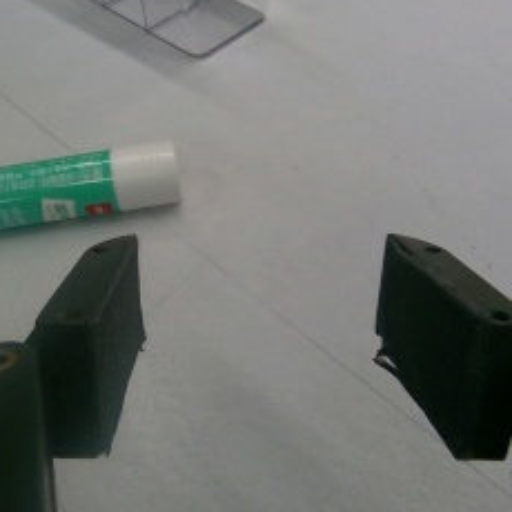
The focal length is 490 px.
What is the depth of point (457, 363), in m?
0.075
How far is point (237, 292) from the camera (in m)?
0.183
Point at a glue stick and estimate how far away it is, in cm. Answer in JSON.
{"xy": [114, 181], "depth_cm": 18.7}
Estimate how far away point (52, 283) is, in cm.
18.8
